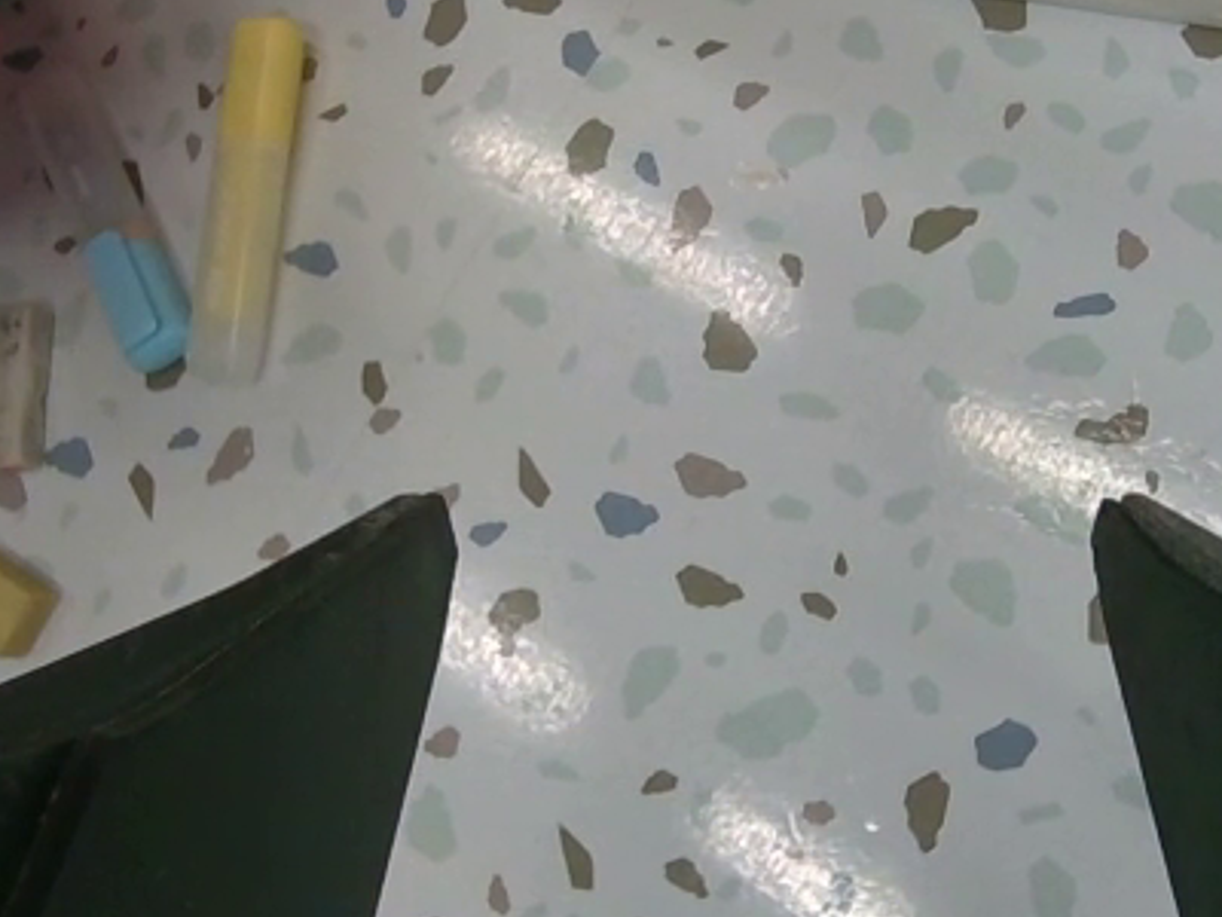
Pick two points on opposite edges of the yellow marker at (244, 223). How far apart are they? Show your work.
True span ≈ 11.7 cm
Opposite edges: (223, 379), (272, 16)
Span in the image = √((272 − 223)² + (379 − 16)²) = 366 px
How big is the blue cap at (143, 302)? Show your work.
True span ≈ 4.7 cm
Opposite edges: (112, 231), (170, 362)
Span in the image = √((170 − 112)² + (362 − 231)²) = 143 px
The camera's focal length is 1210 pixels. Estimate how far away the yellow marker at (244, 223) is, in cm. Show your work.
Distance from the camera = focal length × true span / span in the image = 1210 × 11.7 / 366 = 38.7 cm
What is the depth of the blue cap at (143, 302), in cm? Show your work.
Distance from the camera = focal length × true span / span in the image = 1210 × 4.7 / 143 = 39.8 cm
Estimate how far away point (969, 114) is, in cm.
34.6
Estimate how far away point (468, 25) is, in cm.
38.7
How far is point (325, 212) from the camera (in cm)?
38.5
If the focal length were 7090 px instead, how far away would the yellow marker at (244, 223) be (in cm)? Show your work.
Distance from the camera = focal length × true span / span in the image = 7090 × 11.7 / 366 = 226.6 cm
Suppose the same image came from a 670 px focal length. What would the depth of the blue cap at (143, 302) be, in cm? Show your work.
Distance from the camera = focal length × true span / span in the image = 670 × 4.7 / 143 = 22.0 cm
